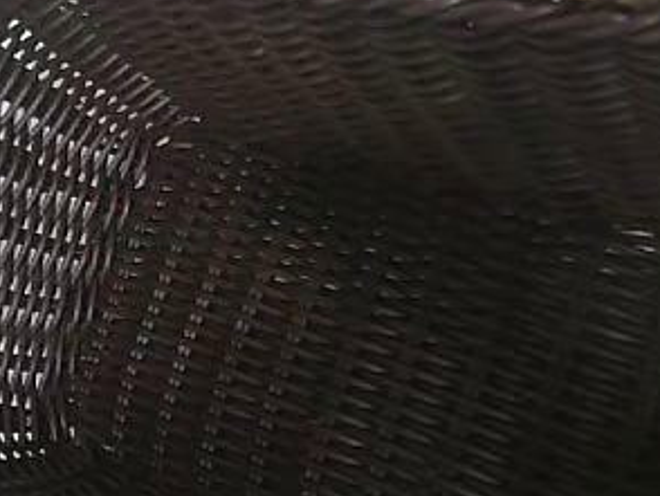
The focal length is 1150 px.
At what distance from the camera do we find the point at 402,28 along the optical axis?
0.266 meters

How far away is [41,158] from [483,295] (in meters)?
0.155

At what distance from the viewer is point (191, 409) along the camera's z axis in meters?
0.372

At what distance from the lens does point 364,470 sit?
33.7cm

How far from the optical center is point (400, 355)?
343 millimetres

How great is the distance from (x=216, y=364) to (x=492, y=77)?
0.148m

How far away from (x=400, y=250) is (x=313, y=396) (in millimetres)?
52

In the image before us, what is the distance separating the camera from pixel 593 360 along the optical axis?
1.043 ft

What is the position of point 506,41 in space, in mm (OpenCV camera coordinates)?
(37, -43, 251)

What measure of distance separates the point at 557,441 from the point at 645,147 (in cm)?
8.7

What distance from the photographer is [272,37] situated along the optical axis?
0.301 m

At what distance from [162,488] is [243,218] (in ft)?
0.307

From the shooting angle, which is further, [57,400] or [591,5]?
[57,400]

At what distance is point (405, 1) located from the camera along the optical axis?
0.847 feet

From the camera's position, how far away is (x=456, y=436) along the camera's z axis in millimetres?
328

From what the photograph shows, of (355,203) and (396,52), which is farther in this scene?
(355,203)

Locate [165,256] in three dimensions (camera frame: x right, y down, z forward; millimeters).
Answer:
(-57, 3, 395)

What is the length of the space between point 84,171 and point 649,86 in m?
0.215

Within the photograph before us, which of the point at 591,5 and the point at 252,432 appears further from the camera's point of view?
the point at 252,432

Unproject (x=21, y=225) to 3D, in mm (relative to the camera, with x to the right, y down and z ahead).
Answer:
(-104, -8, 383)

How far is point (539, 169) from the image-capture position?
0.310m
